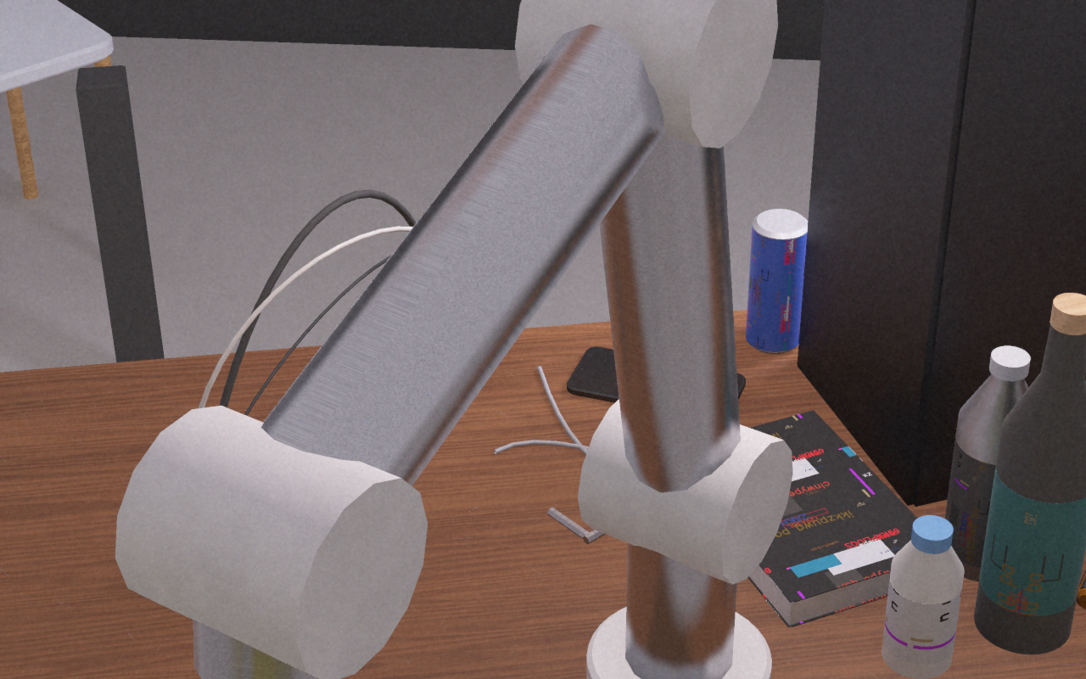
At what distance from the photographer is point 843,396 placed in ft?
5.978

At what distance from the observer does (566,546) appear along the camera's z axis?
5.555 ft

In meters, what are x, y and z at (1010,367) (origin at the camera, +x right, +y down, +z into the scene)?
(0.361, 0.022, 1.556)

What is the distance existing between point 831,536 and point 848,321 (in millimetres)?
219

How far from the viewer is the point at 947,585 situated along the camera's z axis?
59.42 inches

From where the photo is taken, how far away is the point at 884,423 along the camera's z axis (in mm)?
1749

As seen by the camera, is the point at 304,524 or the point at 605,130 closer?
the point at 304,524

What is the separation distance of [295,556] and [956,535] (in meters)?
0.825

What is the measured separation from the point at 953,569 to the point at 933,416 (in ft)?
0.667

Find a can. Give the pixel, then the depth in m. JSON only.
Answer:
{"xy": [775, 280], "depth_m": 1.881}

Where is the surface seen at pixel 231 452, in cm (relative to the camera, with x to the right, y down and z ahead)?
(-15.4, 5.6, 99.8)

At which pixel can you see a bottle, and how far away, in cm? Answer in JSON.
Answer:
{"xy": [1039, 500], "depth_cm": 149.7}

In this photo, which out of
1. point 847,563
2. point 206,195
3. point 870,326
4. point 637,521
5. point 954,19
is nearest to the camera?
point 637,521

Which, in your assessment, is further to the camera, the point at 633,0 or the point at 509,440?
the point at 509,440

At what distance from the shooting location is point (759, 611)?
162.3 cm

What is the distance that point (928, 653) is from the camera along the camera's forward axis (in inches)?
60.72

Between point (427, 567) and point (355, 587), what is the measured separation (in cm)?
68.3

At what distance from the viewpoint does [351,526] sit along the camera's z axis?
97.1 cm

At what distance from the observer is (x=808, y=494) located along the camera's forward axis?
67.16 inches
